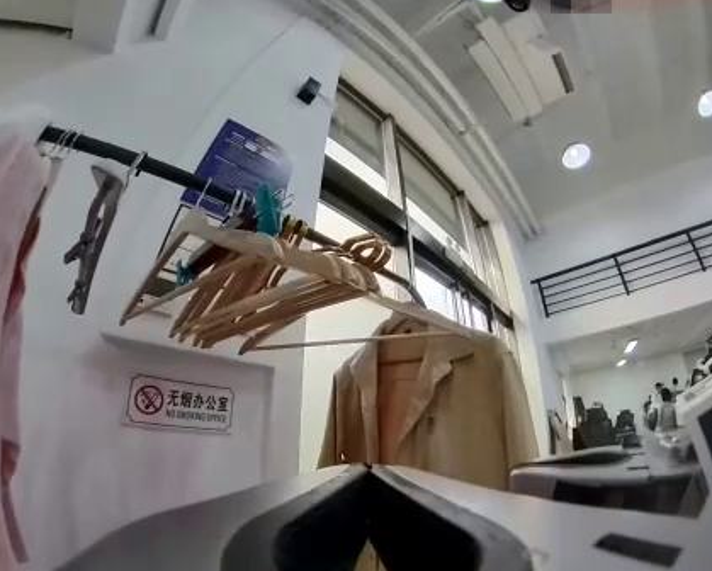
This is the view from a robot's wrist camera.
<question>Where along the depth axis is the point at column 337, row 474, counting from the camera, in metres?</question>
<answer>0.082 m</answer>
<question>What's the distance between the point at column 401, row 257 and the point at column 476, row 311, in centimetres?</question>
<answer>126.9 cm</answer>
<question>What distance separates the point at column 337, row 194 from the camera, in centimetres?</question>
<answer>172.7 cm</answer>
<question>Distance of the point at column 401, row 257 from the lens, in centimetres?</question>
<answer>193.3 cm</answer>
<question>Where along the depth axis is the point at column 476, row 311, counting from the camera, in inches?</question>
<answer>102.9 in</answer>
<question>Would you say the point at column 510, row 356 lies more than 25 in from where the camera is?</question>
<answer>No</answer>
